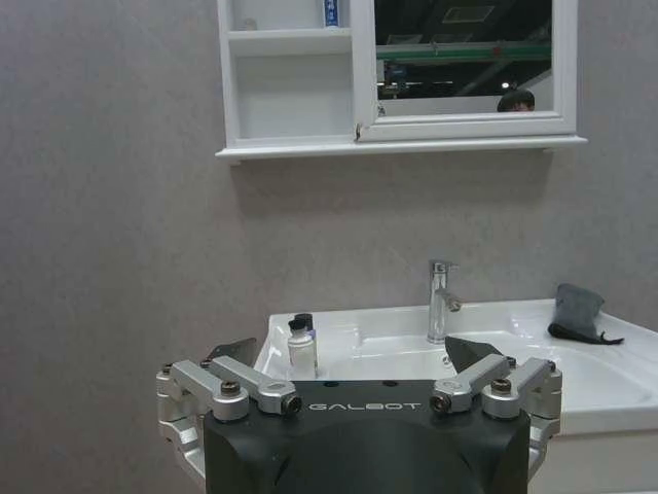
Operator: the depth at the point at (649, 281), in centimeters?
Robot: Roughly 103.1 centimeters.
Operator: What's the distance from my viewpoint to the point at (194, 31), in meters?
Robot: Approximately 0.934 meters.
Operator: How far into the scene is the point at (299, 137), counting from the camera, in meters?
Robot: Depth: 0.961 meters.
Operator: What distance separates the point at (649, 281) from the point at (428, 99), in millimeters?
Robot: Around 749 millimeters, point to point.
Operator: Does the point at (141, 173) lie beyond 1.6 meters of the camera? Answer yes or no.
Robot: no
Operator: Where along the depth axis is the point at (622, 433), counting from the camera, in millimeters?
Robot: Its depth is about 550 millimeters.
